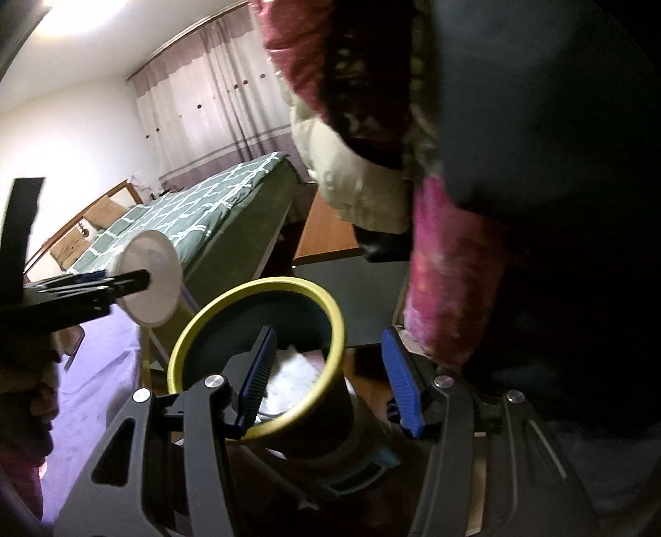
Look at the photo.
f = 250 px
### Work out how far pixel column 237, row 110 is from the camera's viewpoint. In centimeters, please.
The depth is 237.2 centimeters.

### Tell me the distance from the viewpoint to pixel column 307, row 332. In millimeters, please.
Close to 372 millimeters.

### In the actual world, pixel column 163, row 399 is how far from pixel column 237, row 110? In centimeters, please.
It's about 313.8 centimeters.

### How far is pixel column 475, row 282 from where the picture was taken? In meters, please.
I'd estimate 0.117 meters.

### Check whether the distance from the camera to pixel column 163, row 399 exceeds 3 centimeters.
yes

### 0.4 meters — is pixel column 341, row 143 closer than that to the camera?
yes

